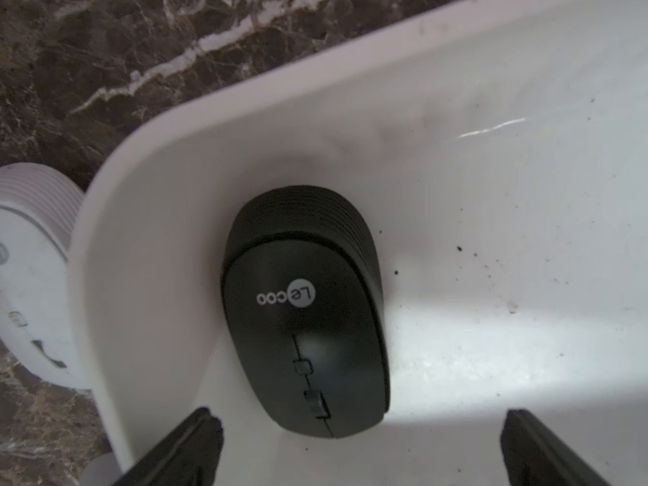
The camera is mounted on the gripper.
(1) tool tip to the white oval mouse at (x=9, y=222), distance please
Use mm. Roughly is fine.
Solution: 146 mm
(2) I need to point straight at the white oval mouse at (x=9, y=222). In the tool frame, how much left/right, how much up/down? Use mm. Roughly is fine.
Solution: left by 132 mm / up by 39 mm
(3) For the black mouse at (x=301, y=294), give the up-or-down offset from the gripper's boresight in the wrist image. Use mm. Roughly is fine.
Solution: up by 25 mm
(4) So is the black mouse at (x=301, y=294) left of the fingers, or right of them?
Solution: left
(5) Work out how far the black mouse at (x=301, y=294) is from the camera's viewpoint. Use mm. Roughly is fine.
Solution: 107 mm
